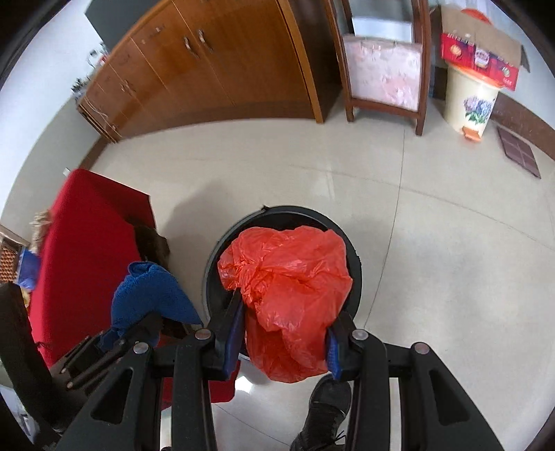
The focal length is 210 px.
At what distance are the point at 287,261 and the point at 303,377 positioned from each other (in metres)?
0.068

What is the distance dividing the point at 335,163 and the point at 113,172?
1.755 meters

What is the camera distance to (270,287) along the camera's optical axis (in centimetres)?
10.2

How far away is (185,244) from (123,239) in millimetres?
272

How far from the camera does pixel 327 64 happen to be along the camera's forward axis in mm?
632

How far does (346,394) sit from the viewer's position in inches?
14.26

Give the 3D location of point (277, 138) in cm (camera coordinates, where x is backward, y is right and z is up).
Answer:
(-78.7, -0.7, 40.2)

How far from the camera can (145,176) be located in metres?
1.040

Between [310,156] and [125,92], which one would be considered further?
[125,92]

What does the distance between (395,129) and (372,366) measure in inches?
33.41

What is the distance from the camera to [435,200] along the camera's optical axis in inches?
19.57

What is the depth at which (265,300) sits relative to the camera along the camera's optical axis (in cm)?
9.7

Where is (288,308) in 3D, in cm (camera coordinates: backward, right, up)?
(-9.1, 0.4, -3.0)

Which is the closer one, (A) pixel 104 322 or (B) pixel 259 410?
(A) pixel 104 322

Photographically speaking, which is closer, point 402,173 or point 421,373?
point 421,373

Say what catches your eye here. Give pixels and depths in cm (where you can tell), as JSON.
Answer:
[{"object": "crumpled orange-red plastic bag", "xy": [288, 284], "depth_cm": 10.0}, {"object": "blue cloth", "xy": [149, 295], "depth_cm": 15.0}, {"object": "cream bucket", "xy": [472, 101]}]

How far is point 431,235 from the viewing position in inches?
18.38

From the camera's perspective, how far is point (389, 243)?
499 mm
